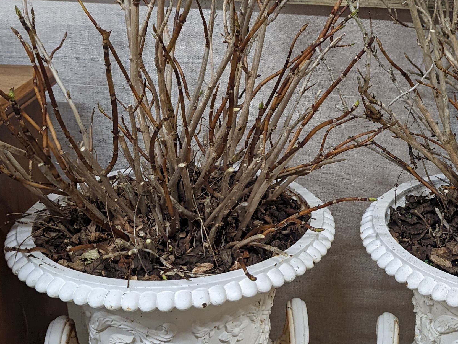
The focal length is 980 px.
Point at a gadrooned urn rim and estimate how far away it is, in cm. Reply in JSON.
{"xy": [173, 288], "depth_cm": 148.5}
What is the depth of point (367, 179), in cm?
203.0
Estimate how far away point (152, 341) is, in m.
1.555
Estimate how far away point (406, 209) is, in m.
1.774
